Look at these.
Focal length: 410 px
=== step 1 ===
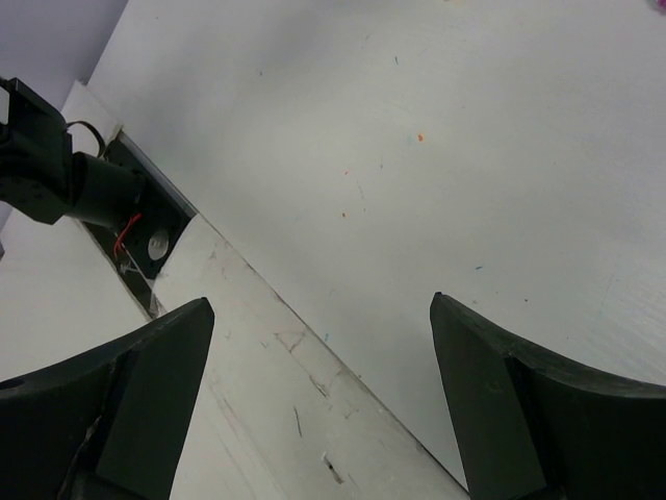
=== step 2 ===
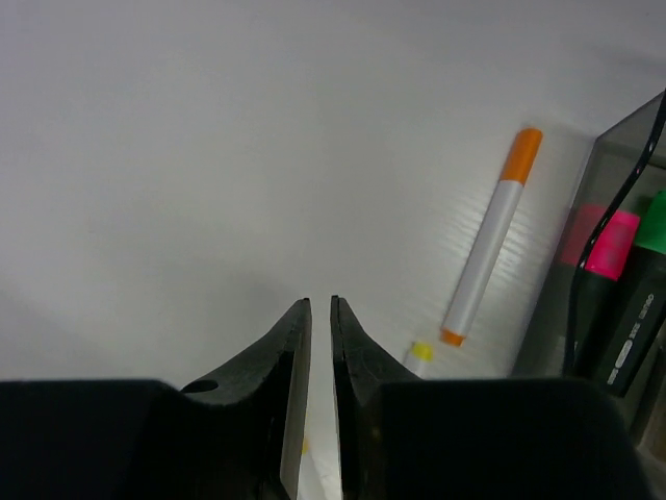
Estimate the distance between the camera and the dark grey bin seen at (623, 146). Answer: 0.194 metres.
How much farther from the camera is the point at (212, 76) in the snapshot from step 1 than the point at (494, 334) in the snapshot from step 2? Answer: 0.168 metres.
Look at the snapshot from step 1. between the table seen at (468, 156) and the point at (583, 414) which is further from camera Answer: The table seen at (468, 156).
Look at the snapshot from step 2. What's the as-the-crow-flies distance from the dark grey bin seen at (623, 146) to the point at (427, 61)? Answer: 0.112 metres.
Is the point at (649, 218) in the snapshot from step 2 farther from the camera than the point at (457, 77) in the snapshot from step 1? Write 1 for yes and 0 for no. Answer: 0
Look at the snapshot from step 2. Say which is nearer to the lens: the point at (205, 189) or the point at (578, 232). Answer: The point at (578, 232).
